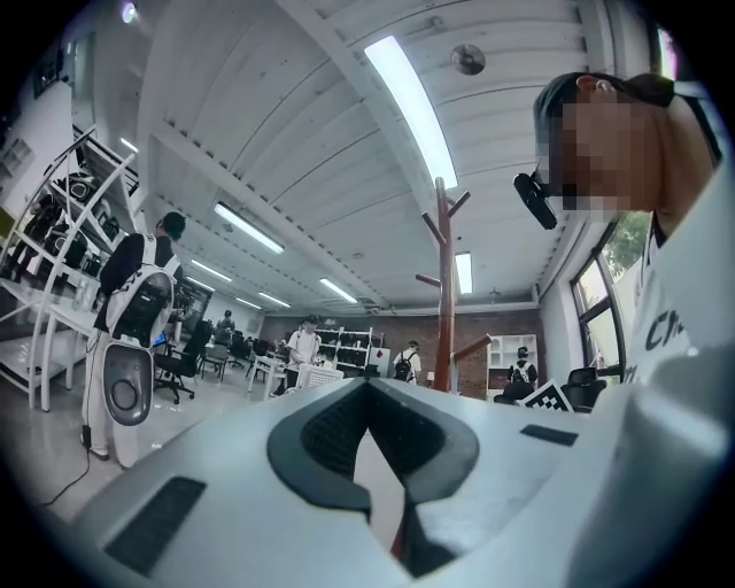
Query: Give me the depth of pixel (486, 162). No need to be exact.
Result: ~126cm
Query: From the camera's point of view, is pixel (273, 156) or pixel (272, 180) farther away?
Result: pixel (272, 180)
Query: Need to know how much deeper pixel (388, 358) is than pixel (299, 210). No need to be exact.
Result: ~164cm
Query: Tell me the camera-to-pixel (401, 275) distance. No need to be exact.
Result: ~360cm
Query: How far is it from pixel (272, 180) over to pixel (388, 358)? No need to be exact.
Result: ~406cm
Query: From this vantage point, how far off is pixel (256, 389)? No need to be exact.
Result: ~329cm
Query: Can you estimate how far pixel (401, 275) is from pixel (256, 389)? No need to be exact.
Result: ~415cm
